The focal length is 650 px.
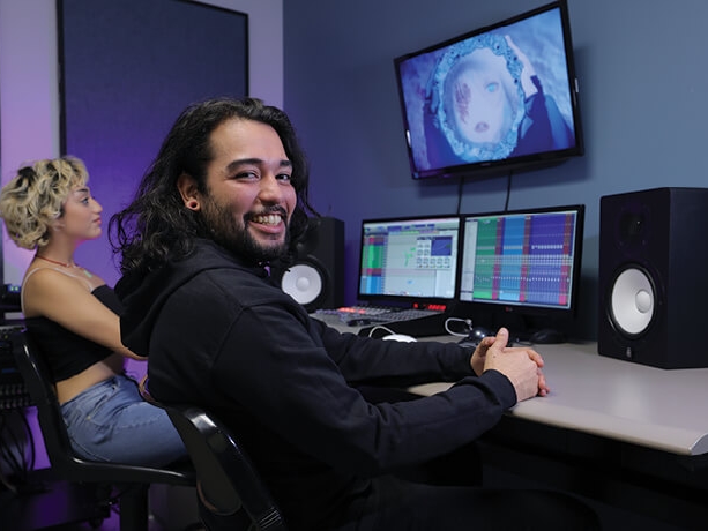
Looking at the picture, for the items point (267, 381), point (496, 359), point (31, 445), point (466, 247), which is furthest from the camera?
point (31, 445)

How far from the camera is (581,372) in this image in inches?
55.8

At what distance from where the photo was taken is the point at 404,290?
233 centimetres

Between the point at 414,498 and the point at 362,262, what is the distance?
1.43 m

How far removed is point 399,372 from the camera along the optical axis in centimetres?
135

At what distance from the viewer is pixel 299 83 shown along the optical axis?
329cm

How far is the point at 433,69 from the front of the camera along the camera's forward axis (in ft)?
7.67

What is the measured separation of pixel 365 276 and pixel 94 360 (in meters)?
1.08

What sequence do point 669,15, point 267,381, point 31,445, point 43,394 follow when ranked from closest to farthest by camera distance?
point 267,381, point 43,394, point 669,15, point 31,445

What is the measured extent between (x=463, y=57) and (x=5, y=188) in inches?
63.1

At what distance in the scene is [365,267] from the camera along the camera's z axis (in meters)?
2.51

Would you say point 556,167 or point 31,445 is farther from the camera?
point 31,445

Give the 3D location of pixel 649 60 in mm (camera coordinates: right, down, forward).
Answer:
(816, -567, 1827)

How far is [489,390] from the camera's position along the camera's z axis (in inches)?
42.3

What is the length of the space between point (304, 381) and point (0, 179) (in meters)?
2.25

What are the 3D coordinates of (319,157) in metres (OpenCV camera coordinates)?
(-0.17, -0.52, 3.13)

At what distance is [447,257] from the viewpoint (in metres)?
2.20

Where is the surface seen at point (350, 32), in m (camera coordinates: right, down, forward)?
(-0.02, -1.04, 2.91)

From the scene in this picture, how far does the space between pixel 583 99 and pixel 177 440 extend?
4.98 ft

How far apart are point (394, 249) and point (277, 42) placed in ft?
5.31

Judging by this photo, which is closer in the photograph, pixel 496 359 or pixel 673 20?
pixel 496 359

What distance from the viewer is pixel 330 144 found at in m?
3.05

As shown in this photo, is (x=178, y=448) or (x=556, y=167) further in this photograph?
(x=556, y=167)
